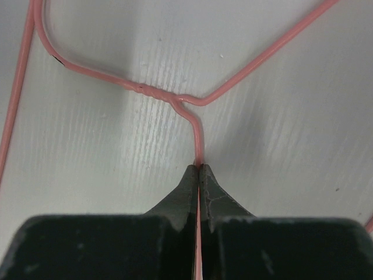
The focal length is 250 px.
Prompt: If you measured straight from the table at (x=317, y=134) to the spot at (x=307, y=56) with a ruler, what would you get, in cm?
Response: A straight line from the table at (x=317, y=134) to the spot at (x=307, y=56) would be 4.2 cm long.

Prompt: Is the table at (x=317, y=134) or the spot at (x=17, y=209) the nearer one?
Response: Measured from the camera, the closer of the table at (x=317, y=134) and the spot at (x=17, y=209) is the table at (x=317, y=134).

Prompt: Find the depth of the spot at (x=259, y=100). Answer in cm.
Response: The spot at (x=259, y=100) is at a depth of 13.5 cm.

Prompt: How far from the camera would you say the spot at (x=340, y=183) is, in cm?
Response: The z-distance from the camera to the spot at (x=340, y=183) is 13.7 cm.

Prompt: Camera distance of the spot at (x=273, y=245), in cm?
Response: From the viewpoint of this photo, the spot at (x=273, y=245) is 3.1 cm away.

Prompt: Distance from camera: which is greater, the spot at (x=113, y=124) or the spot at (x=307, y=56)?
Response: As for the spot at (x=113, y=124) and the spot at (x=307, y=56), the farther away is the spot at (x=113, y=124).

